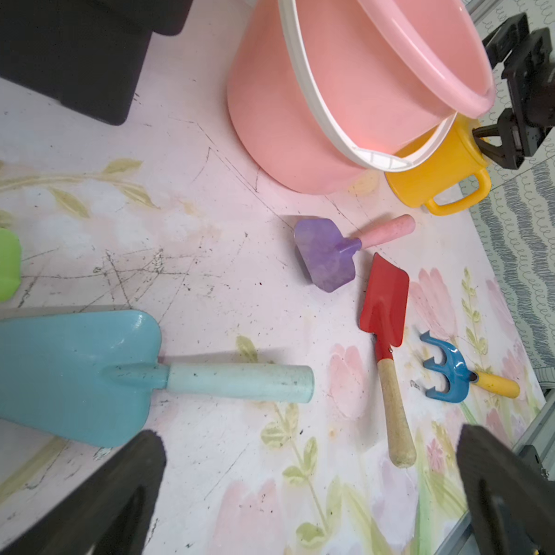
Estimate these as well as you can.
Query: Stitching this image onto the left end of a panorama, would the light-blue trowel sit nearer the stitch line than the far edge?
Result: no
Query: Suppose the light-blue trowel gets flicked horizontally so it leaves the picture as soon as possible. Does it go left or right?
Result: left
